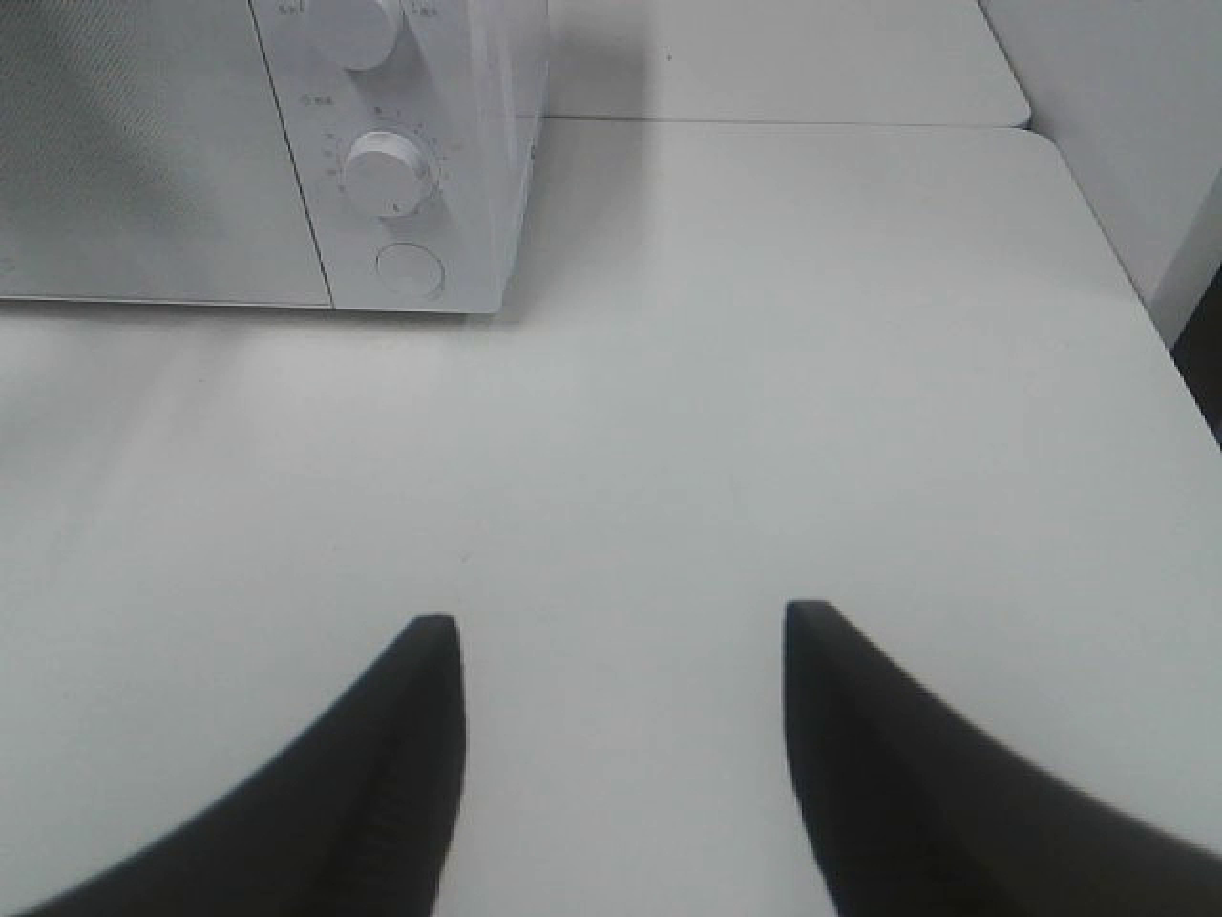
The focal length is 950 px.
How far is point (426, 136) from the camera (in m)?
0.443
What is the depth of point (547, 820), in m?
0.348
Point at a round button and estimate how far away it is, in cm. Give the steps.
Position in the image: (409, 268)
Opposite edges: (377, 270), (443, 270)
Span in pixels = 443 − 377 = 66 px
Real span ≈ 3.5 cm
Distance = focal length × real span ÷ span in pixels = 950 × 3.5 ÷ 66 = 50.4 cm
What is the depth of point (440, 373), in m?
0.509
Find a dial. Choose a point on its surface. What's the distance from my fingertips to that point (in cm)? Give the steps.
Where the fingertips would meet: pixel (614, 672), depth ≈ 12.0 cm
Dial: pixel (354, 33), depth ≈ 39.3 cm
Ahead = object depth − fingertip depth = 39.3 − 12.0 = 27.3 cm
Right of the fingertips ≈ -10.6 cm
Down from the fingertips ≈ -19.1 cm
Distance = √(ahead² + right² + down²) = √(27.3² + (-10.6)² + (-19.1)²) = 35.0 cm
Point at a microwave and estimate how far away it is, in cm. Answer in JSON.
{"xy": [294, 153], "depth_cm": 45.1}
